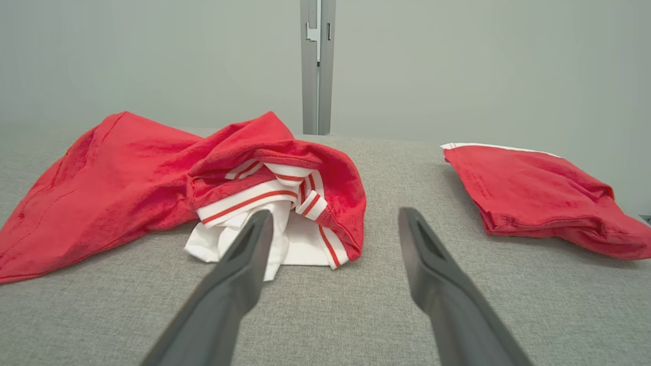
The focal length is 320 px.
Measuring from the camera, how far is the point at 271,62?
29.87 inches

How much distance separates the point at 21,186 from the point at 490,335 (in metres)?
0.461

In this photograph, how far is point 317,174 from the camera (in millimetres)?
262

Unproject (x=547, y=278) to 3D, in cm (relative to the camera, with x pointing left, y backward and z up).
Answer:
(-18.3, -25.5, -7.9)

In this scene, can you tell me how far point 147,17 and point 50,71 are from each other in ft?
1.105

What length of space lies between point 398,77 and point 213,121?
488 mm

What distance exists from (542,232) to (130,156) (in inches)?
16.41

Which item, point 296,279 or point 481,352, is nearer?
point 481,352

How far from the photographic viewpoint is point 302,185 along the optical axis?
0.841 ft

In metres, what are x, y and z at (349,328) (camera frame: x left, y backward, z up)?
(-0.016, -0.211, -0.099)

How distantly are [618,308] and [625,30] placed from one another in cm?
73.4

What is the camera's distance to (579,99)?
73.9 centimetres

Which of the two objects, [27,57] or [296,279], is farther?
[27,57]

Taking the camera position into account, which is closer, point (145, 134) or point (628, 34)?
point (145, 134)

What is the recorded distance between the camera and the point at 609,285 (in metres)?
0.253

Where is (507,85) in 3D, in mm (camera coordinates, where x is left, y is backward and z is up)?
(-427, -742, 229)

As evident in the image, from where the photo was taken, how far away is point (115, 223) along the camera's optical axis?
0.249m

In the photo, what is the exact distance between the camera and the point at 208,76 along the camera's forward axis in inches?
31.03

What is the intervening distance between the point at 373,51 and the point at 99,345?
0.727 m

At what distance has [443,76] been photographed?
0.748 metres

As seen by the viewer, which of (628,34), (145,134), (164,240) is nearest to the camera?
(164,240)

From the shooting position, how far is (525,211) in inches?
11.12

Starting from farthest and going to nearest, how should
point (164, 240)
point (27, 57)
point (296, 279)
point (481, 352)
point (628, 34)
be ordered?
point (27, 57) → point (628, 34) → point (164, 240) → point (296, 279) → point (481, 352)
